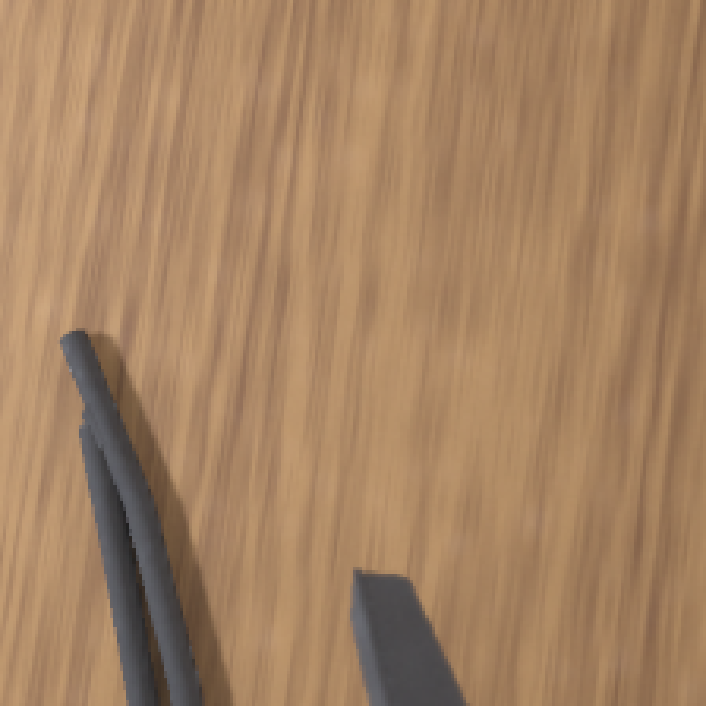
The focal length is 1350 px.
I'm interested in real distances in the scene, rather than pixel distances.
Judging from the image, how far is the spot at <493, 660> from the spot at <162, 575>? Somewhere around 2.0 inches.
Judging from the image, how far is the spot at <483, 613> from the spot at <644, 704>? Somewhere around 0.9 inches.
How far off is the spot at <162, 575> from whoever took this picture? Roughly 8.1 inches from the viewpoint.
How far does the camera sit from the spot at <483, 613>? Looks like 7.6 inches.
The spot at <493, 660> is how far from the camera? Somewhere near 7.6 inches.
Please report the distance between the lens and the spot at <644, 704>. I'd say 7.4 inches.
